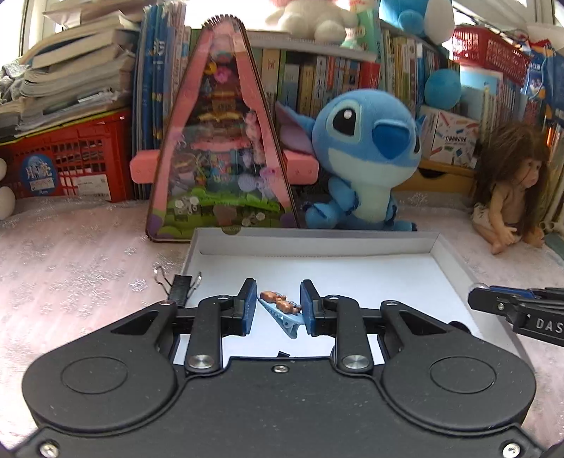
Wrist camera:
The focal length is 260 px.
<question>Let me check the distance from the spot at pixel (136, 88) to the spot at pixel (129, 57). (in m)</question>
<answer>0.049</answer>
<question>camera to the spot at pixel (84, 330) distance pls
(in m)</question>
<answer>0.167</answer>
<question>Can you tell if the spot at pixel (103, 262) is closer to the camera than the spot at pixel (502, 217)? Answer yes or no.</question>
<answer>yes</answer>
<question>farther from camera: the spot at pixel (79, 102) or the spot at pixel (136, 88)?</question>
<answer>spot at pixel (136, 88)</answer>
<question>Depth of the spot at pixel (373, 262) from the viewer (m)?</question>
<answer>0.290</answer>
<question>Say the depth of the spot at pixel (129, 57). (in m)</question>
<answer>0.252</answer>
